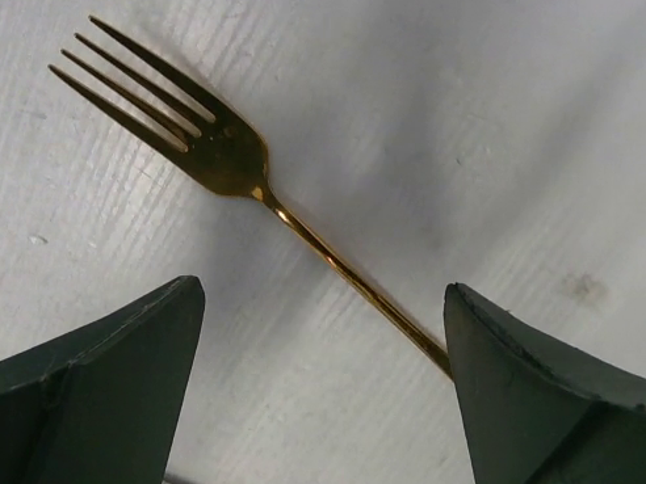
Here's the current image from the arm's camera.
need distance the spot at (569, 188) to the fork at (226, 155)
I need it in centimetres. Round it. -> 11
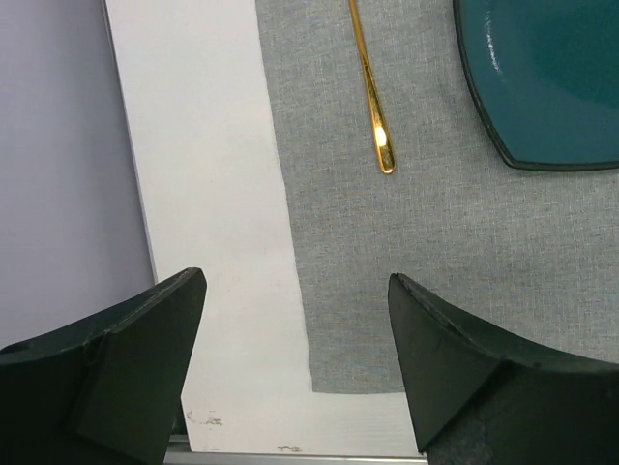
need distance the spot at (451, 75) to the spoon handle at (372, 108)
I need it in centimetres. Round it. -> 5
